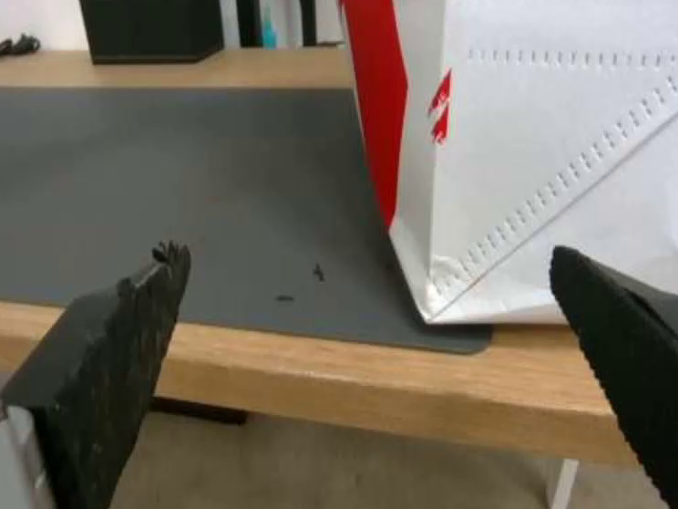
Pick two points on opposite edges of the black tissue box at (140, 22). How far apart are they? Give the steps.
True size: about 22.9 cm
Edge pixels: (84, 27), (221, 17)
Size in the image = sqrt((221 - 84)^2 + (27 - 17)^2) = 137 px
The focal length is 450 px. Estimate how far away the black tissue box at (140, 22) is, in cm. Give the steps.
Distance = focal length * true size / size in the image = 450 * 22.9 / 137 = 75.2 cm
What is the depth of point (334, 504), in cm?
109.9
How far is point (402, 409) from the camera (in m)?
0.204
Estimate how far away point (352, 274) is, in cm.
26.5
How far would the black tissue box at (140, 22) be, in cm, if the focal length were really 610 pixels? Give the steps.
Distance = focal length * true size / size in the image = 610 * 22.9 / 137 = 102.0 cm
